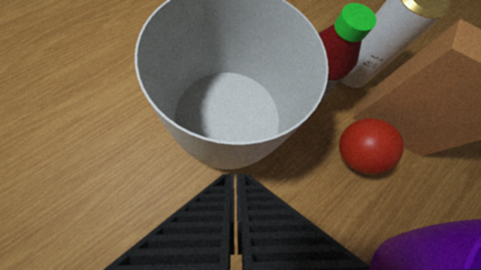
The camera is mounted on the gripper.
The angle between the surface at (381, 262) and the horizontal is 75 degrees.
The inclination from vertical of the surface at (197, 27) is 1 degree.
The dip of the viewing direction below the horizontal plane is 70 degrees.
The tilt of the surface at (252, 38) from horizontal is 88 degrees.
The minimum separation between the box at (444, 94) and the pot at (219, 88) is 10.0 centimeters.
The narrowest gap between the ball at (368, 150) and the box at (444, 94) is 1.4 centimeters.
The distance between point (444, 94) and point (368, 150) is 8.6 centimeters.
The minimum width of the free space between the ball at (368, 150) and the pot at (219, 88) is 6.8 centimeters.
